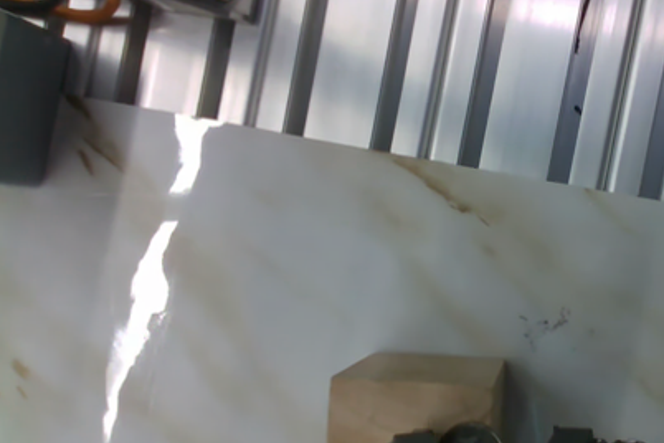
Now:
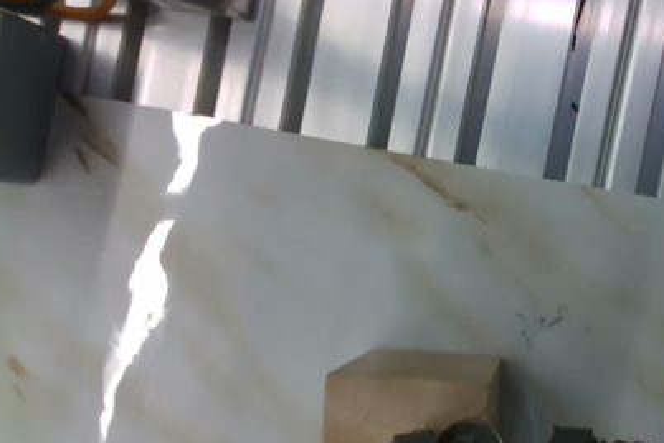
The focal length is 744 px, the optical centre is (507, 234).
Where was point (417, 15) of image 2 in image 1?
[420, 18]
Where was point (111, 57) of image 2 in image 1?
[114, 59]
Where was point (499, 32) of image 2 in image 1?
[502, 34]
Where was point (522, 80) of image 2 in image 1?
[526, 82]
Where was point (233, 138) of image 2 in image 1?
[236, 140]
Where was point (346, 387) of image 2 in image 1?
[350, 390]
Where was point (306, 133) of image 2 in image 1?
[309, 135]
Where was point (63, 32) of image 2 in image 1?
[67, 34]
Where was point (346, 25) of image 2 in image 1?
[349, 28]
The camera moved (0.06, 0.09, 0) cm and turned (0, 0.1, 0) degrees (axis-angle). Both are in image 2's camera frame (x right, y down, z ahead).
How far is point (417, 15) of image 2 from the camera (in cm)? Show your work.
Same point in image 1: (420, 18)
Lens distortion: small
With the camera's turn undone = (420, 18) rotated by (0, -0.1, 0) degrees = (419, 18)
Parallax in y = 18 - 15 = 3 px, too small to triangulate
Estimated depth: about 33.0 cm
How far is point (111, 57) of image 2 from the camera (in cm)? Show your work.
Same point in image 1: (114, 59)
Lens distortion: small
With the camera's turn undone = (114, 59) rotated by (0, -0.1, 0) degrees = (112, 59)
Parallax in y = 59 - 57 = 2 px, too small to triangulate
Estimated depth: about 34.1 cm
